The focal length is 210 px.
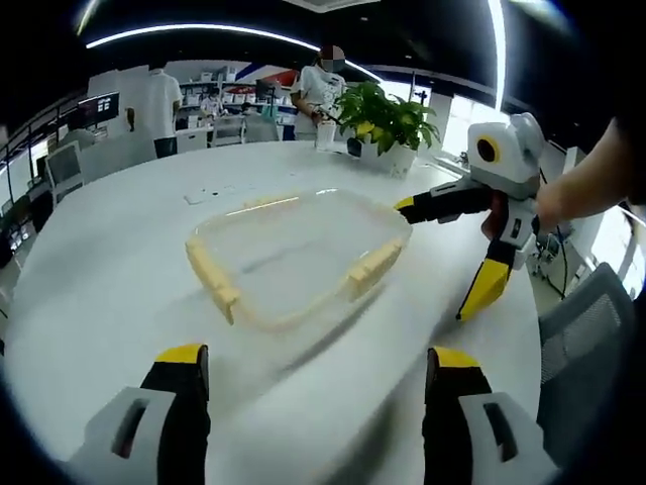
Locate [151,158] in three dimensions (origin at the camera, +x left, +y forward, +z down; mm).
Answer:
(940, 834, -512)

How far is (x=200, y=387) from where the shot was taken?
0.215 ft

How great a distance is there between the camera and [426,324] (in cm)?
18.5

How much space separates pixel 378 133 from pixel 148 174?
725 mm

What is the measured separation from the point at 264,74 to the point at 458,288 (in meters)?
6.41

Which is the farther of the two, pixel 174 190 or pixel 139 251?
pixel 174 190

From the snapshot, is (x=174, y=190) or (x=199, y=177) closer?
(x=174, y=190)

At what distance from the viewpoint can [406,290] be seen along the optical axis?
0.22 metres

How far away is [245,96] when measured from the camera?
4.18m

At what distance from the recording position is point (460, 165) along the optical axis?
341.5 centimetres

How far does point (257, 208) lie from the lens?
0.18 m

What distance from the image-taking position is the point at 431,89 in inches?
157.05

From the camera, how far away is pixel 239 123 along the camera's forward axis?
2.50m

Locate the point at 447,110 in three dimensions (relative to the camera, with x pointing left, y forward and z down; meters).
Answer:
(-3.383, 4.037, -3.700)

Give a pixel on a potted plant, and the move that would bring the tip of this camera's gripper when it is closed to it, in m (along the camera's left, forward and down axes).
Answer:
[389, 121], offset (-0.223, 0.449, -0.461)

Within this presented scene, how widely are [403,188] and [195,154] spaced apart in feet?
2.55

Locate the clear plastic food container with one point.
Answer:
(298, 253)

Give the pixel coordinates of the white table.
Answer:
(101, 293)

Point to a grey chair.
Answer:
(585, 344)

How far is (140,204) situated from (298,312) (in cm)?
42.1
